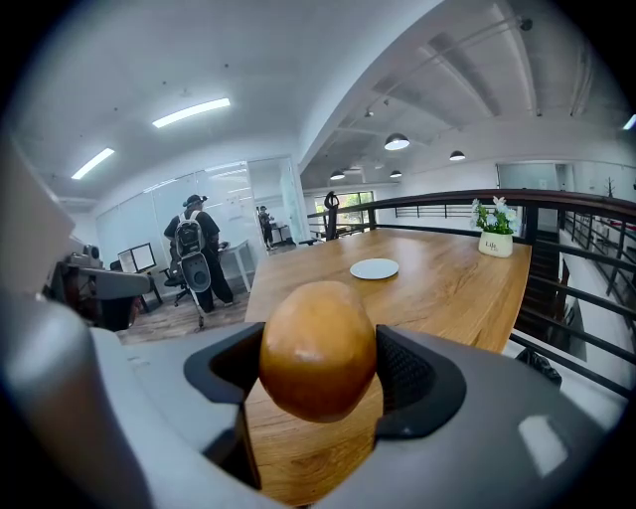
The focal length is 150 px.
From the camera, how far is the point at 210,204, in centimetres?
about 260.7 centimetres

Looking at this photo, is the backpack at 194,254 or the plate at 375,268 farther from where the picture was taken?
the backpack

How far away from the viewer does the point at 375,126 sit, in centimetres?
about 359.8 centimetres

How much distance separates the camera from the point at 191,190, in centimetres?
about 242.0 centimetres

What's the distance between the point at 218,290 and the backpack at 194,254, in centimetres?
about 61.3 centimetres

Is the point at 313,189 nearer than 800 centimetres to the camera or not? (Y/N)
Y

